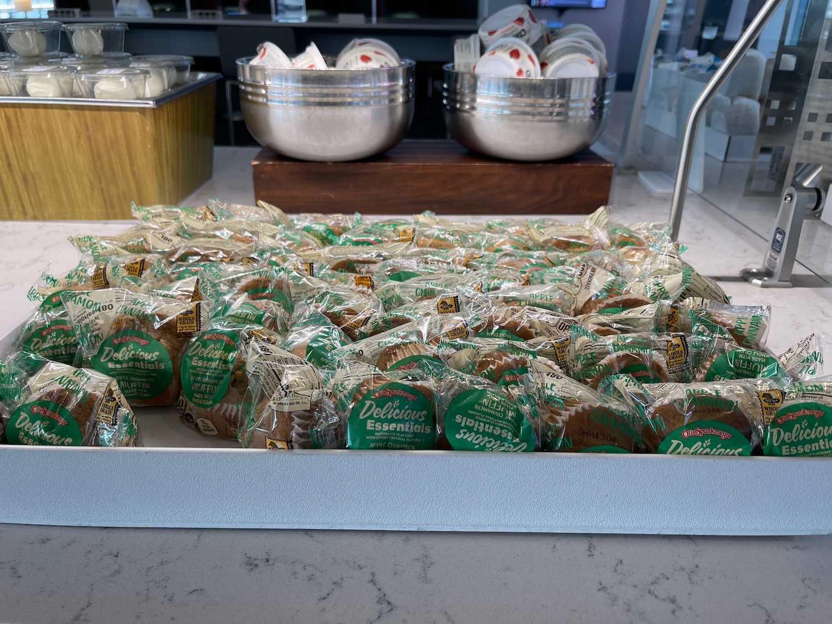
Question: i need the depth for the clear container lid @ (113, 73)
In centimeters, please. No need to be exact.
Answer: 130

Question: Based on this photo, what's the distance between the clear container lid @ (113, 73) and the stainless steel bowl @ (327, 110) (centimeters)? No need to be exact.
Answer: 31

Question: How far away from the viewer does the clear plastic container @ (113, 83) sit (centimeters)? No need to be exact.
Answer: 130

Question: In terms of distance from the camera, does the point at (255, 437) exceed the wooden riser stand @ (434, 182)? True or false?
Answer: false

